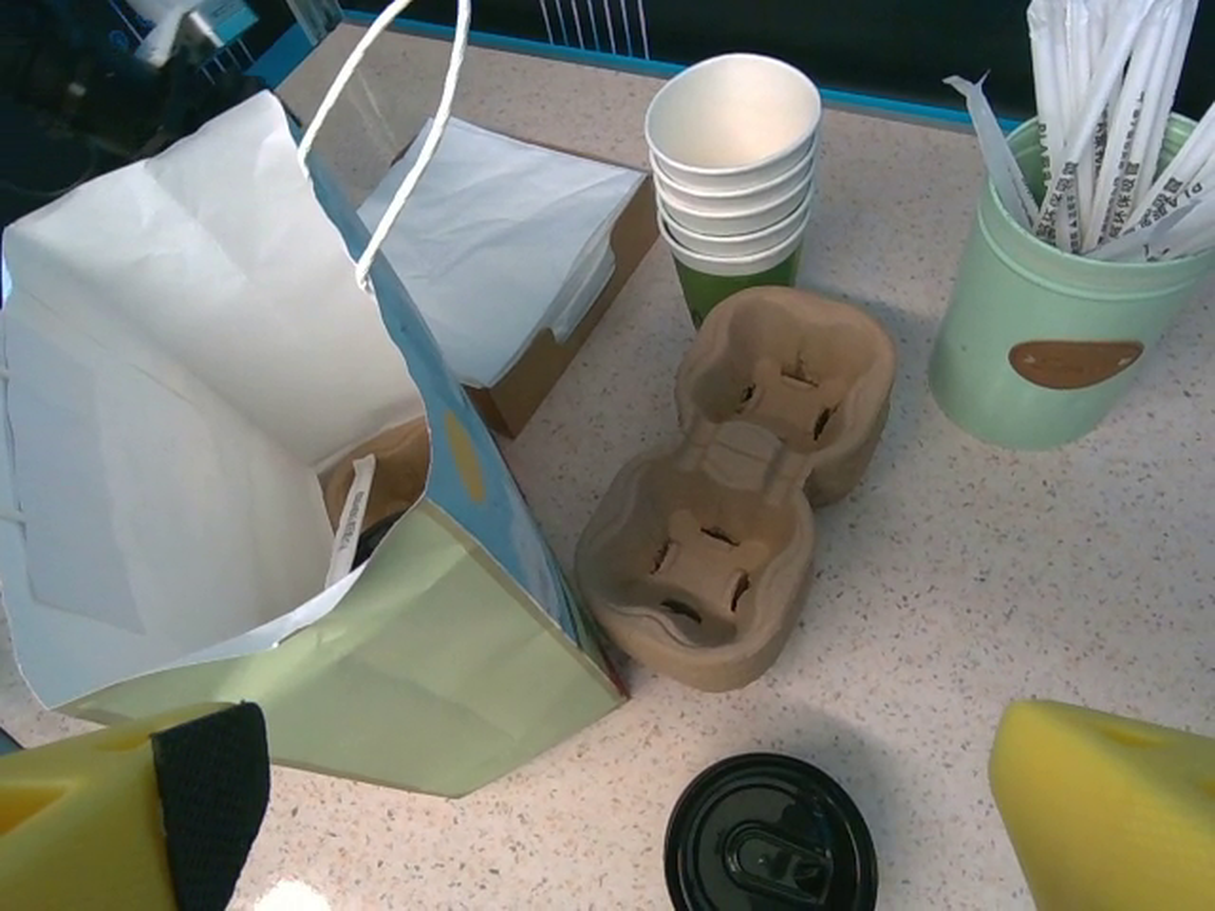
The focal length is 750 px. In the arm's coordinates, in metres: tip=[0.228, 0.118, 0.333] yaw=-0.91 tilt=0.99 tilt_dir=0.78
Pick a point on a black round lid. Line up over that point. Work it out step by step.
Black round lid: pixel (766, 836)
Spot straight below the gripper: (728, 848)
Error right in the picture ≈ 0.016 m
Error up in the picture ≈ 0.005 m
Picture right, in the arm's axes = (cos(yaw), sin(yaw)) = (cos(-0.91), sin(-0.91)) = (0.614, -0.790)
Picture up, in the arm's axes = (-sin(yaw), cos(yaw)) = (0.790, 0.614)
Move = error right · picture right + error up · picture up = 0.016 · (0.614, -0.790) + 0.005 · (0.790, 0.614) = (0.014, -0.010) m
Goal = tip + move = (0.228, 0.118) + (0.014, -0.010) = (0.242, 0.108) m
Length of the move = √(0.014² + (-0.010)²) = 0.017 m
Lined up already (within 0.02 m)? 0.017 < 0.02, so yes
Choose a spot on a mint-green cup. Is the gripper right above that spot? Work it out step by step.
Mint-green cup: pixel (1048, 331)
Spot straight below the gripper: (728, 848)
Error right in the picture ≈ 0.173 m
Error up in the picture ≈ 0.216 m
Picture right, in the arm's axes = (cos(yaw), sin(yaw)) = (cos(-0.91), sin(-0.91)) = (0.614, -0.790)
Picture up, in the arm's axes = (-sin(yaw), cos(yaw)) = (0.790, 0.614)
Move = error right · picture right + error up · picture up = 0.173 · (0.614, -0.790) + 0.216 · (0.790, 0.614) = (0.277, -0.004) m
Goal = tip + move = (0.228, 0.118) + (0.277, -0.004) = (0.505, 0.114) m
Length of the move = √(0.277² + (-0.004)²) = 0.277 m
Lined up (within 0.02 m)? 0.277 ≥ 0.02, so no
